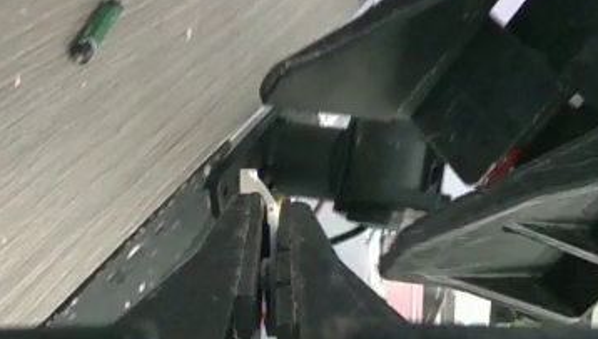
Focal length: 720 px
how far between the surface at x=435, y=171 and the surface at x=39, y=189
I need it in mm. A rough figure will do. Use a full sentence.
Answer:
As the crow flies, the surface at x=435, y=171 to the surface at x=39, y=189 is 294 mm.
how far between the surface at x=176, y=129 and the surface at x=488, y=142
I need it in mm. A rough figure will do. Use a full sentence.
Answer:
As the crow flies, the surface at x=176, y=129 to the surface at x=488, y=142 is 275 mm.
how far between the surface at x=84, y=109 and the surface at x=343, y=276
I need it in mm. A rough figure will do. Use a full sentence.
Answer:
As the crow flies, the surface at x=84, y=109 to the surface at x=343, y=276 is 322 mm.
